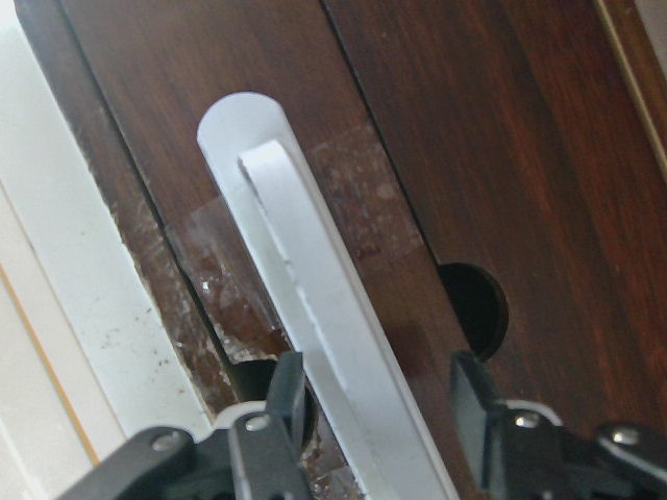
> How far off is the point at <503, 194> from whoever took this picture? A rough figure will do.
around 18 cm
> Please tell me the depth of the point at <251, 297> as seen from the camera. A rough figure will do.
around 16 cm
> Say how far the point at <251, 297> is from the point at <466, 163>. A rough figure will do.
around 9 cm
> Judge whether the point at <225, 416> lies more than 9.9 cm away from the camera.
yes
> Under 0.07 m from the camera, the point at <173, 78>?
no
